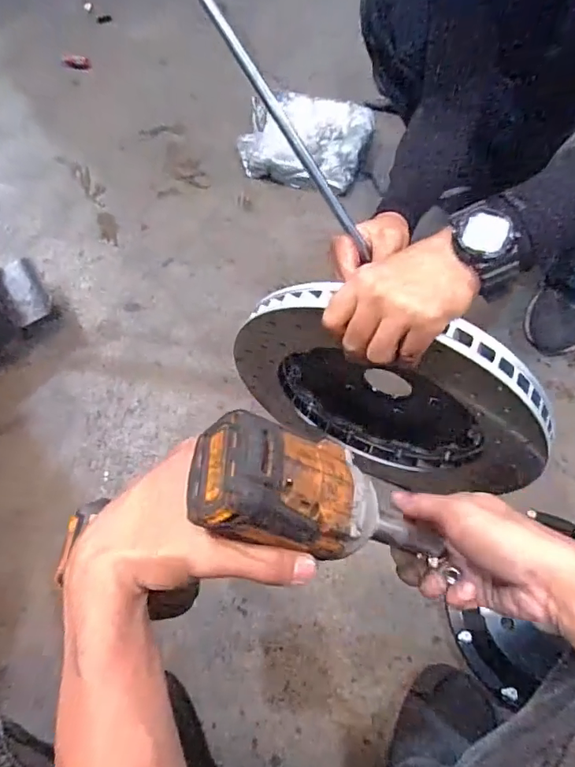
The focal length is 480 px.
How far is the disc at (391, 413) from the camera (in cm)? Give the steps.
Opposite edges: (232, 347), (553, 438)
Real size ≈ 39.2 cm
Apparent size = sqrt((553 - 232)^2 + (438 - 347)^2) = 334 px
Depth = focal length * real size / apparent size = 480 * 39.2 / 334 = 56.3 cm
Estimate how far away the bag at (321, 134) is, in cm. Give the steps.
Opposite edges: (237, 138), (363, 165)
Real size ≈ 28.0 cm
Apparent size = sqrt((363 - 237)^2 + (165 - 138)^2) = 129 px
Depth = focal length * real size / apparent size = 480 * 28.0 / 129 = 104.2 cm
